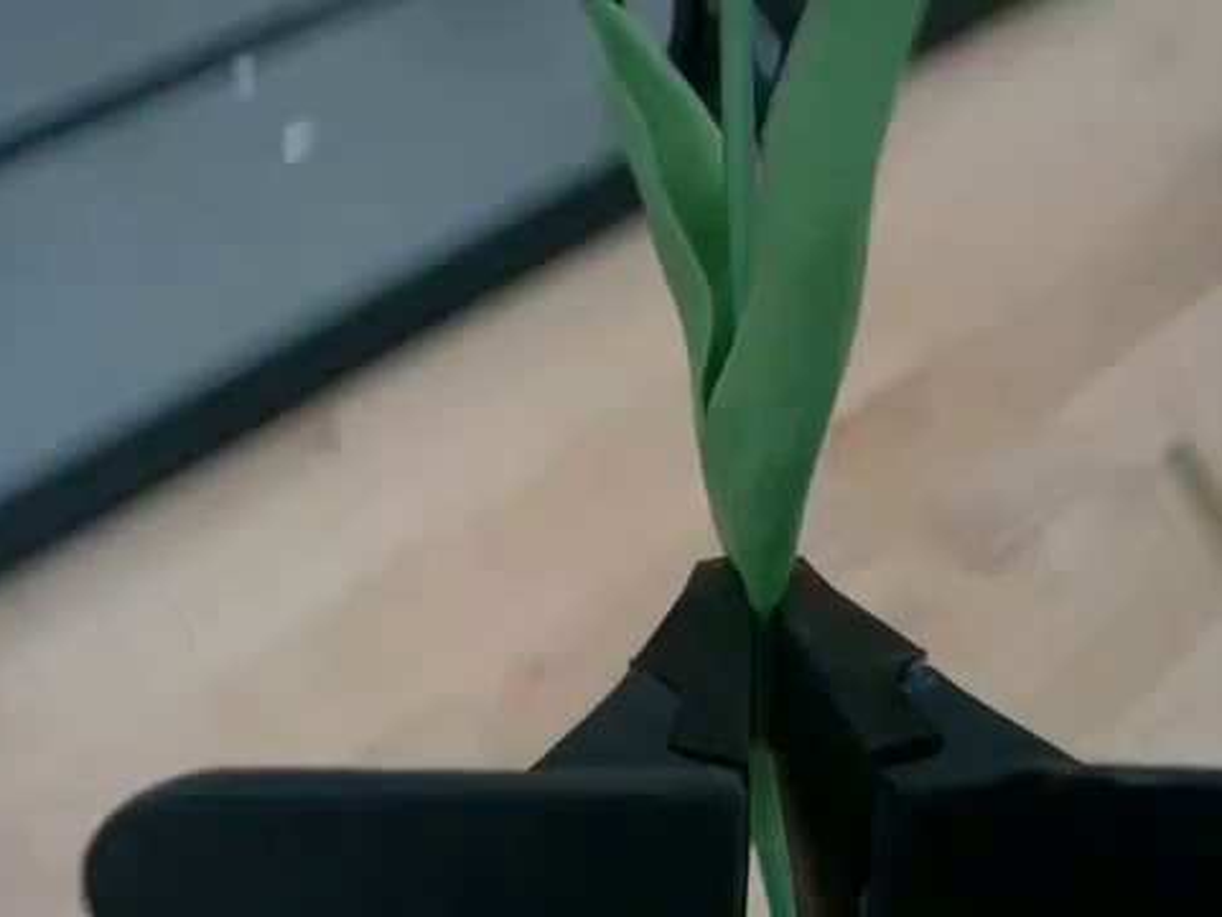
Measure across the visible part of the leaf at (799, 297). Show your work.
Physical size ≈ 1.2 cm
Opposite edges: (752, 287), (856, 309)
Size in pixels = √((856 − 752)² + (309 − 287)²) = 106 px
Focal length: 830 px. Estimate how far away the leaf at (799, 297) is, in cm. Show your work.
Depth = focal length × physical size ÷ size in pixels = 830 × 1.2 ÷ 106 = 9.4 cm
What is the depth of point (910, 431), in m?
0.314
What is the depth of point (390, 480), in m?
0.292
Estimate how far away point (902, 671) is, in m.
0.073
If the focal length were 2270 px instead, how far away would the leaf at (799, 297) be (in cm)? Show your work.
Depth = focal length × physical size ÷ size in pixels = 2270 × 1.2 ÷ 106 = 25.7 cm
